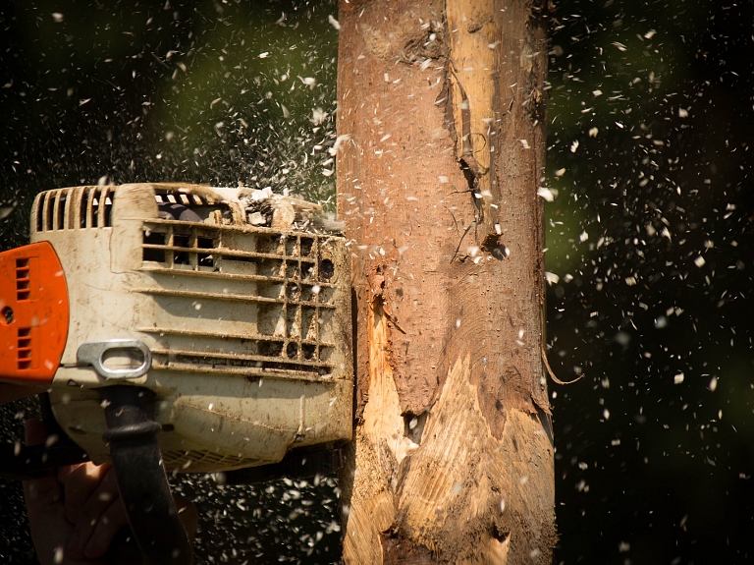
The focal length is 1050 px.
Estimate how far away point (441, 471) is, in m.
0.69
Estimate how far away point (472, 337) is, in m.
0.71
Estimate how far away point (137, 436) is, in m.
0.67
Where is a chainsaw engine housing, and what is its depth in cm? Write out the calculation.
Position in the image: (198, 322)
Opposite edges: (33, 219), (349, 417)
Span in the image = sqrt((349 - 33)**2 + (417 - 219)**2) = 373 px
Actual span ~ 25.0 cm
Depth = focal length * actual span / span in the image = 1050 * 25.0 / 373 = 70.4 cm
